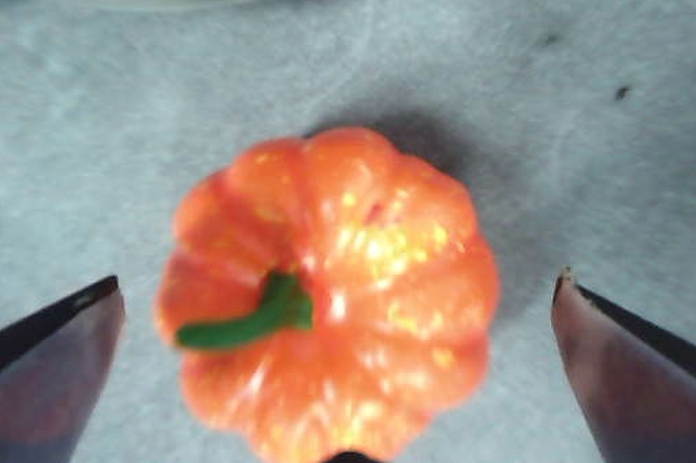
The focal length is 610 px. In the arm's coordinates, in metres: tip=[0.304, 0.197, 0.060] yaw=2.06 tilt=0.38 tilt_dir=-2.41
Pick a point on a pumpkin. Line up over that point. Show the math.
Pumpkin: at (330, 292)
Going straight down, the gripper lands at: (340, 291)
Error right in the image ~ -0.003 m
Error up in the image ~ -0.001 m
Image right, in the arm's axes = (cos(yaw), sin(yaw)) = (cos(2.06), sin(2.06)) = (-0.470, 0.883)
Image up, in the arm's axes = (-sin(yaw), cos(yaw)) = (-0.883, -0.470)
Move = error right * image right + error up * image up = -0.003 * (-0.470, 0.883) + (-0.001) * (-0.883, -0.470) = (0.002, -0.002) m
Goal = tip + move = (0.304, 0.197) + (0.002, -0.002) = (0.306, 0.195) m
Length of the move = sqrt(0.002**2 + (-0.002)**2) = 0.003 m
Lined up before the move (within 0.02 m)? 0.003 < 0.02, so yes
